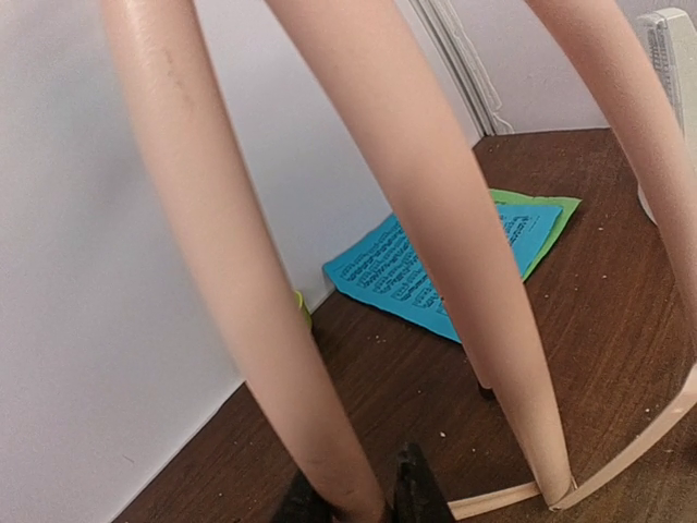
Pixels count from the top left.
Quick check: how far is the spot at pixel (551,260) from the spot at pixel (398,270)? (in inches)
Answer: They're about 7.9 inches apart.
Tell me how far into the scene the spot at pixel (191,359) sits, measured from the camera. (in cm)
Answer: It's about 46.5 centimetres away.
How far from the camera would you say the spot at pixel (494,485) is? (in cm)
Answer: It's roughly 21.6 centimetres from the lens.
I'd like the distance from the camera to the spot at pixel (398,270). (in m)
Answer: Its depth is about 0.479 metres.
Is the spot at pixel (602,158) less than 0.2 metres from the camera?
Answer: no
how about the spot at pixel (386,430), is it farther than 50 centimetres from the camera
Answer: no
